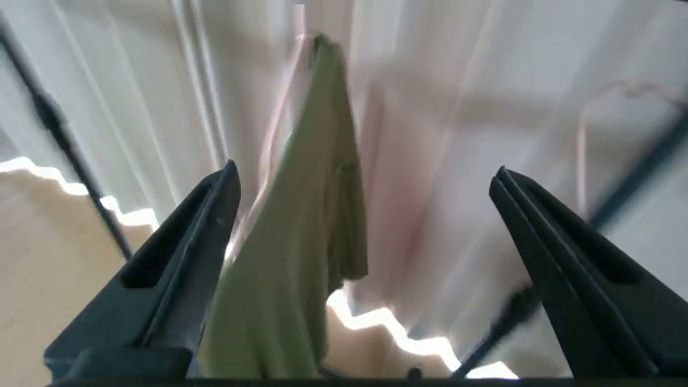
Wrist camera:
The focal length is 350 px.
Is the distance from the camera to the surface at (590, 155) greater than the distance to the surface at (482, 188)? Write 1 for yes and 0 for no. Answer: 0
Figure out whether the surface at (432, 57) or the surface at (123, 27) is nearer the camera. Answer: surface at (432, 57)
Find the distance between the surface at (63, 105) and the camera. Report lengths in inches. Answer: 28.5
